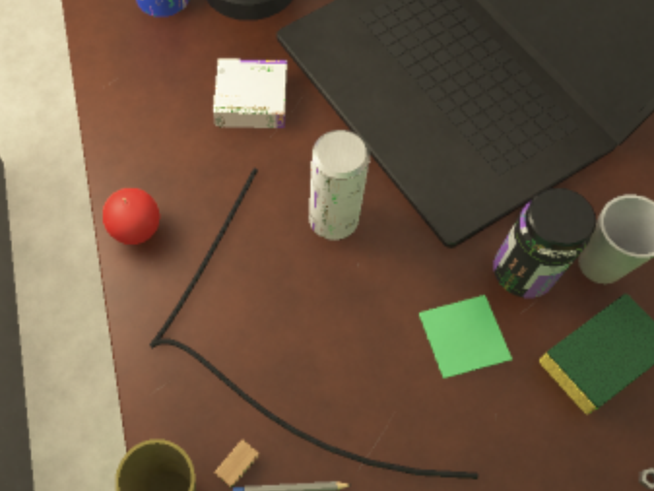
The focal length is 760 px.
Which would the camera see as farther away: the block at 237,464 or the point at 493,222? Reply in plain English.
As for the block at 237,464 and the point at 493,222, the farther away is the point at 493,222.
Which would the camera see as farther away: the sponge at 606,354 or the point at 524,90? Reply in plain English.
As for the sponge at 606,354 and the point at 524,90, the farther away is the point at 524,90.
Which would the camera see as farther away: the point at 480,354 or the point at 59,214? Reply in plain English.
As for the point at 480,354 and the point at 59,214, the farther away is the point at 59,214.
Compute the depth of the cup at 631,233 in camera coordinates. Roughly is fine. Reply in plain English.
The camera depth at the cup at 631,233 is 31 inches.
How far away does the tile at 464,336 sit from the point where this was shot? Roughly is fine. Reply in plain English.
From the viewpoint of this photo, the tile at 464,336 is 30 inches away.
